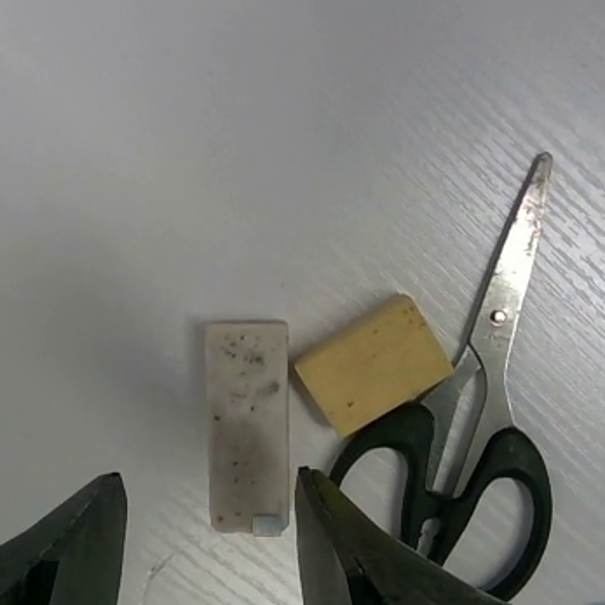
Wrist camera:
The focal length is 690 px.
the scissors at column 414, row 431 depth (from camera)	17.5 centimeters
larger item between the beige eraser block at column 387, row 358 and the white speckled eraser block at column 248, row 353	The white speckled eraser block
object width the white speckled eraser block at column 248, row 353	2.0 centimeters
